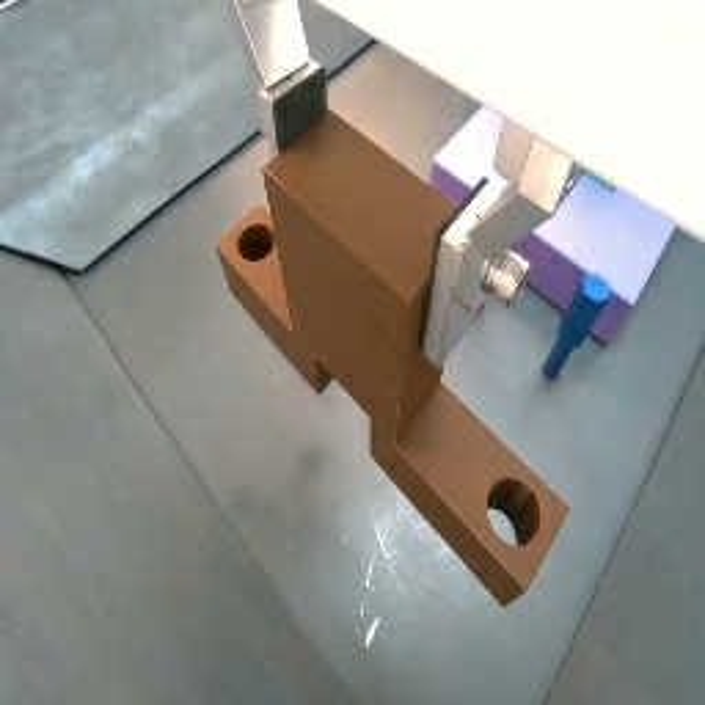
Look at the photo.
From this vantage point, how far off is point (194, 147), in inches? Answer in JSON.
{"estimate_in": 21.3}
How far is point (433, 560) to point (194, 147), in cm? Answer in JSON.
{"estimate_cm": 45.8}
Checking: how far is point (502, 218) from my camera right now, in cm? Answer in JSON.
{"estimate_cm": 9.9}
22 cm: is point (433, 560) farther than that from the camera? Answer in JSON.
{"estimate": true}
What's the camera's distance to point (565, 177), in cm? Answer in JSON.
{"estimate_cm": 8.7}
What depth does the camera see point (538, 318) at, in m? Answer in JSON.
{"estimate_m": 0.454}
